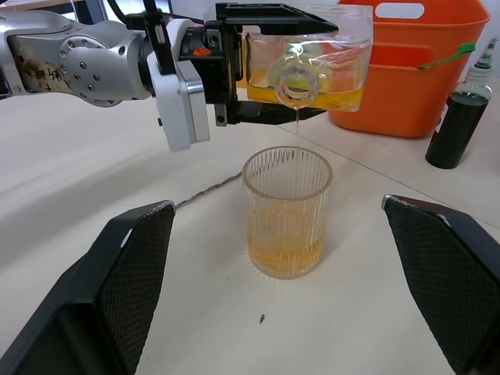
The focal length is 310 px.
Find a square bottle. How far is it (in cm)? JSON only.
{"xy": [308, 58], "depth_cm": 21.1}
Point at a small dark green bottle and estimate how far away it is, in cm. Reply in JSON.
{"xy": [457, 125], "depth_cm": 33.2}
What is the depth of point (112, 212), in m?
0.335
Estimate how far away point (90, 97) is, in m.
0.242
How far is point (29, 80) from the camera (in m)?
0.237
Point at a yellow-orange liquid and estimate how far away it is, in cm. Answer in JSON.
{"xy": [338, 101], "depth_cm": 22.5}
